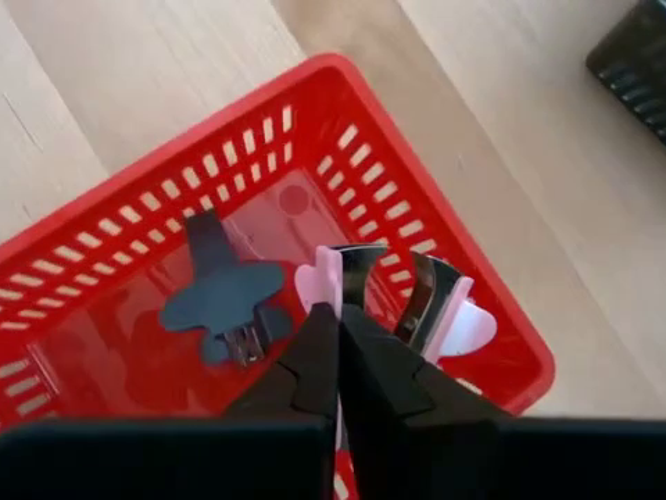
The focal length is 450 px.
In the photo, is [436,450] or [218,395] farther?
[218,395]

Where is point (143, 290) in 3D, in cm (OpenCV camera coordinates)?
(-7.1, 1.5, 16.3)

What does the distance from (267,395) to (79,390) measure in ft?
0.419

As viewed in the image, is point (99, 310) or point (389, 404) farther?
point (99, 310)

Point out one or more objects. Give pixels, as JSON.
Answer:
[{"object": "stapler remover", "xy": [416, 297]}]

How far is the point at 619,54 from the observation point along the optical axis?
18.5 cm

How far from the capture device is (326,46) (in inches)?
7.30

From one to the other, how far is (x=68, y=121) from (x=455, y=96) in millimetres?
156

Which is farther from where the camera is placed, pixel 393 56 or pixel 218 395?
pixel 393 56

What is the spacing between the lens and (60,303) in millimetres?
150

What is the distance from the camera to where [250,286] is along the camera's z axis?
0.489 feet

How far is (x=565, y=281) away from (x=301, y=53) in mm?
142

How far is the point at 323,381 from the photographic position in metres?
0.068

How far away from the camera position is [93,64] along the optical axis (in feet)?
0.555

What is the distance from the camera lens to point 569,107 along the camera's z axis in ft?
0.657

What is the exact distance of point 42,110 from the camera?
16.4 cm

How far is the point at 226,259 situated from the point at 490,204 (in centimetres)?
10.9

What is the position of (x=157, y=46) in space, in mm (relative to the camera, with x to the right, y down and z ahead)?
(-70, -81, 174)
